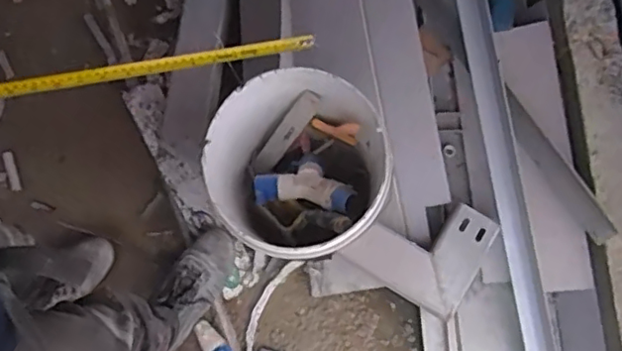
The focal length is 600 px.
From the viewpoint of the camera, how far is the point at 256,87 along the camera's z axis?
1.01m

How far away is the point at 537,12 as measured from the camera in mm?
1401

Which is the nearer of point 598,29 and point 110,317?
point 110,317

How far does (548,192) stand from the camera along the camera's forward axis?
132.1cm

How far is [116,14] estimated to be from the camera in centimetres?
153.4

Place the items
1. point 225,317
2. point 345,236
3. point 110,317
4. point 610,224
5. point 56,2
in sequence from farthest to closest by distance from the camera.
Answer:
point 56,2 > point 225,317 > point 610,224 > point 345,236 > point 110,317

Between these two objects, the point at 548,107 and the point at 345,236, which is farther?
the point at 548,107

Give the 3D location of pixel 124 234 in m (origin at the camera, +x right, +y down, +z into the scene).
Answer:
(-0.431, 0.136, 1.382)

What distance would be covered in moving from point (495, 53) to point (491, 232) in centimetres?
41.8

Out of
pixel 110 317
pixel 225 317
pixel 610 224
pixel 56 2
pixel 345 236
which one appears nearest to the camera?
pixel 110 317

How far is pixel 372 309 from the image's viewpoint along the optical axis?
1.37m

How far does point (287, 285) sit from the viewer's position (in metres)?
1.38

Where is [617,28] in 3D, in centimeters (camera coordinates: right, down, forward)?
(67.6, -32.4, 131.9)

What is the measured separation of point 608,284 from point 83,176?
3.894ft

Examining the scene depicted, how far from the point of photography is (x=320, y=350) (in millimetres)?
1364

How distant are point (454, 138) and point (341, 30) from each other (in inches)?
15.42

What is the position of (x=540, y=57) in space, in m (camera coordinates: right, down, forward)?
(0.522, -0.270, 1.363)

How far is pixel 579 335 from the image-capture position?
1.29 m

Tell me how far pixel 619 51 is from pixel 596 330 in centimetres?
60.7

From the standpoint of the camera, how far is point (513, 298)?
1339 mm

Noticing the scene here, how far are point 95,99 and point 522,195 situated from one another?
103.2 cm

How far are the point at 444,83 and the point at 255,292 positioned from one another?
26.41 inches
